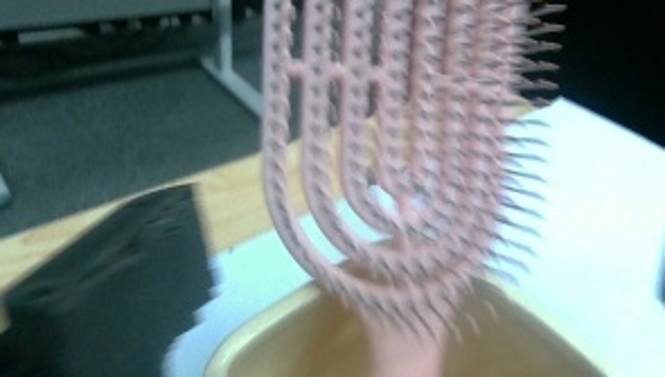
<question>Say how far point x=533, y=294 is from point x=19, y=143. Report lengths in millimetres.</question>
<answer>The distance is about 1443mm.</answer>
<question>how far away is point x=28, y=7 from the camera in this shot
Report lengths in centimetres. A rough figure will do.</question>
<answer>The camera is 136cm from point x=28, y=7.</answer>
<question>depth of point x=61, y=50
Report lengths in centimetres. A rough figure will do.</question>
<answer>The camera is 173cm from point x=61, y=50.</answer>
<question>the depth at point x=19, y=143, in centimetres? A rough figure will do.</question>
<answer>I'd say 137cm.</answer>
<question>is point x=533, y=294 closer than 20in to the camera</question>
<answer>yes</answer>
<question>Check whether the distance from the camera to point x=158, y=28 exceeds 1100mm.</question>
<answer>yes</answer>
